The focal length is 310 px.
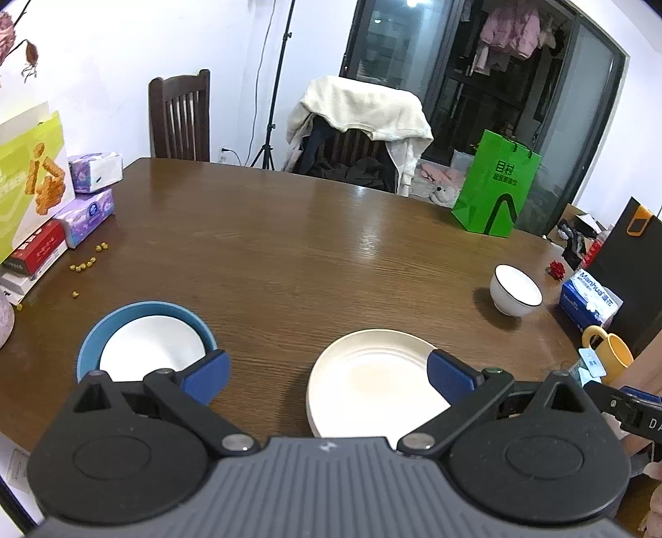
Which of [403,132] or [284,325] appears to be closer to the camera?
[284,325]

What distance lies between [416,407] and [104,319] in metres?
0.36

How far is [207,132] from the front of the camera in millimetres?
1118

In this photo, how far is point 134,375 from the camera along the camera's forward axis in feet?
0.84

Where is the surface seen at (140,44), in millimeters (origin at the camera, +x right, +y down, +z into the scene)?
(-504, -605, 543)

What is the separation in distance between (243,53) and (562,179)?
2.75 meters

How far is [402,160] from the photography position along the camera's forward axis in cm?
144.7

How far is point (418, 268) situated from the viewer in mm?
578

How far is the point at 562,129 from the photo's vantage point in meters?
1.87

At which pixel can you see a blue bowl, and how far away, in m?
(140, 336), 0.277 m

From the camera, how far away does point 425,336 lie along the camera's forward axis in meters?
0.44

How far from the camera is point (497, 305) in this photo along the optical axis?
0.52 meters

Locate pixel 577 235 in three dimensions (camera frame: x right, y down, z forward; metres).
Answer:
(2.126, -0.307, 2.043)

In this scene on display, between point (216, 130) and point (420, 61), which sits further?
point (420, 61)

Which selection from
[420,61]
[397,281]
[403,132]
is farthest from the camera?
[420,61]

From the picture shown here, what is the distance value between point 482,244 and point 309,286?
50.7 centimetres

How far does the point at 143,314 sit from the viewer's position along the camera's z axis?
0.29m

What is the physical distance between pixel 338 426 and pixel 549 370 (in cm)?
40.6
